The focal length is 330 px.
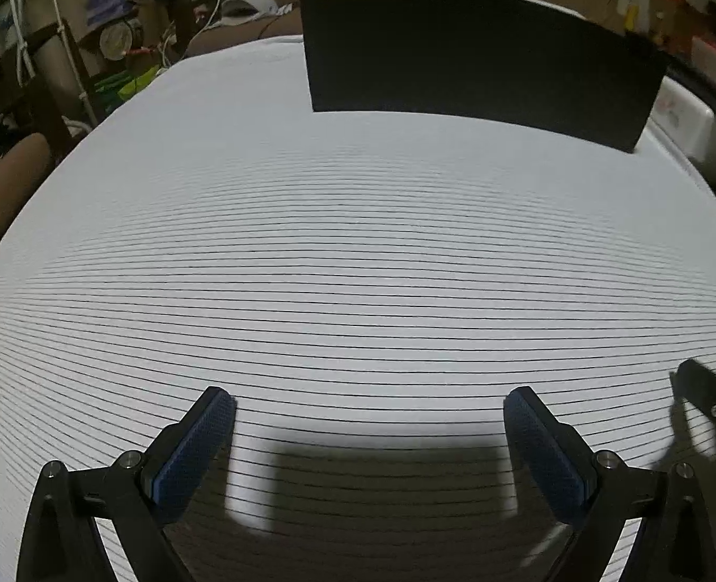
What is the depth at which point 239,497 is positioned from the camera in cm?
9.2

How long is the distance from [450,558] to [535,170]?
0.227 meters

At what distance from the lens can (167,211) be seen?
184mm

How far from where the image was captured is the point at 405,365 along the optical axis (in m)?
0.119

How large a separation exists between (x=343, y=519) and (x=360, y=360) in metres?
0.059

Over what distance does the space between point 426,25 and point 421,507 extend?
0.283 m

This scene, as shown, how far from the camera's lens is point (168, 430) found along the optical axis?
7.7 cm

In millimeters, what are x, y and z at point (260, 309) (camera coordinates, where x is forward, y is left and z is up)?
(137, 42, -8)

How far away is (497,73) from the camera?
0.200 metres

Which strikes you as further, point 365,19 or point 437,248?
point 365,19

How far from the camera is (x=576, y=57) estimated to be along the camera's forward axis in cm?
16.7

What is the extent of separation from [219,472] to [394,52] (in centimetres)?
28.0

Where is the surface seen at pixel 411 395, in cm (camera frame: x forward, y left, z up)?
(11.2, -1.9, -3.7)

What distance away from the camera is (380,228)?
0.162 metres

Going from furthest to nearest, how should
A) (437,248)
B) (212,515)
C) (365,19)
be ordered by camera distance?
(365,19) → (437,248) → (212,515)

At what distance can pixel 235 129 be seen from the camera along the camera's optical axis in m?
0.244

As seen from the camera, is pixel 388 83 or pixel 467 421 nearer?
pixel 467 421

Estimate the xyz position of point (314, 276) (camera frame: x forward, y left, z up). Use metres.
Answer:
(0.145, 0.019, 0.006)

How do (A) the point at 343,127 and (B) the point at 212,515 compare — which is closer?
(B) the point at 212,515

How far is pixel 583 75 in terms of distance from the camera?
17.9 cm

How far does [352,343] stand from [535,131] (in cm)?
24.7

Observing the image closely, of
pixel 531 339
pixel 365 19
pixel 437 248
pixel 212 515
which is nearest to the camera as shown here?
pixel 212 515

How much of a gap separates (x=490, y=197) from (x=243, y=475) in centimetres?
18.5
